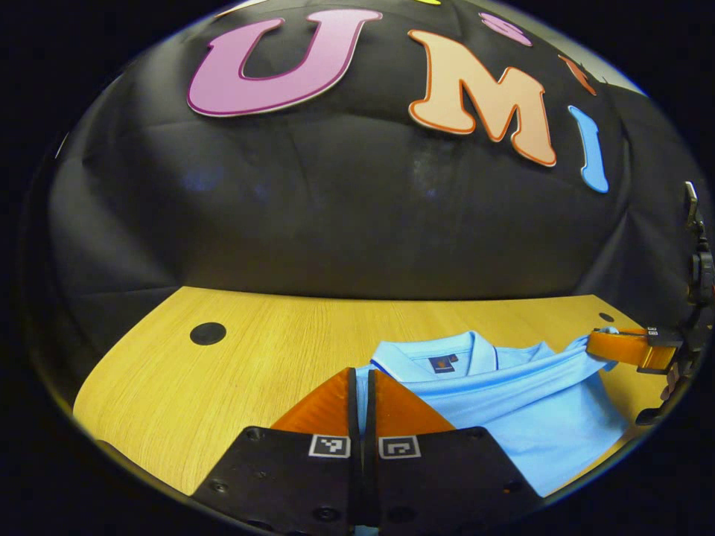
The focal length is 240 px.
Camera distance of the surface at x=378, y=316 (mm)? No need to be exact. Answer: 350 millimeters
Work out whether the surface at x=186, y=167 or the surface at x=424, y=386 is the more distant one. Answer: the surface at x=186, y=167
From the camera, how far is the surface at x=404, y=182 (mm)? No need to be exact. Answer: 322 millimeters
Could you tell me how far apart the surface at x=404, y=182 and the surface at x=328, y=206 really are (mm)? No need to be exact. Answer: 117 millimeters
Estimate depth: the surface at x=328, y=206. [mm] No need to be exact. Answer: 330 millimeters
